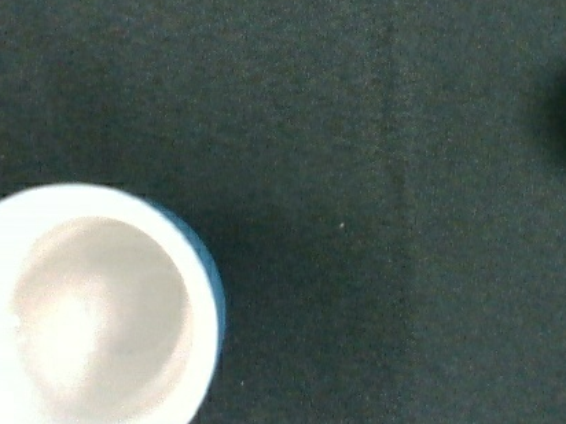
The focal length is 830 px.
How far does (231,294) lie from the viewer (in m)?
0.23

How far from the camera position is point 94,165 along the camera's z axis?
232 mm

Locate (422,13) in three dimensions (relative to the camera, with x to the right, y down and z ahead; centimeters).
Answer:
(3.8, -5.4, 22.4)

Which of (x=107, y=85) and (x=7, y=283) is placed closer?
(x=7, y=283)

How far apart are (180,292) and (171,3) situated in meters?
0.08

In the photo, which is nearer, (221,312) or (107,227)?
(221,312)

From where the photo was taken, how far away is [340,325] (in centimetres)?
22.9

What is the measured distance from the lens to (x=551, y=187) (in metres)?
0.22

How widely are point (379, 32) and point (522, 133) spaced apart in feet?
0.16

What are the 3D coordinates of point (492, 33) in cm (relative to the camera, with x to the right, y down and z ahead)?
(5.7, -4.9, 22.3)

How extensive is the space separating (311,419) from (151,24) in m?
0.12

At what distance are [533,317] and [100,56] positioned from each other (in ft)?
0.45

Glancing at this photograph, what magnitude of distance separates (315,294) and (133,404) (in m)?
0.06

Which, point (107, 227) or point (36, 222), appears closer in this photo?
point (36, 222)

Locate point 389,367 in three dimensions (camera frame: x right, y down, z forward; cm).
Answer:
(2.9, 4.2, 22.8)

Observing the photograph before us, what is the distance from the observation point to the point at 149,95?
23.0cm

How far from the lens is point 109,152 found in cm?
23.1

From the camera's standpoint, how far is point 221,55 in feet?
0.75

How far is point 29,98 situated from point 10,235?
2.25 inches

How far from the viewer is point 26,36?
231 mm

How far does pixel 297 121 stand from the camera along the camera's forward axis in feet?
0.75
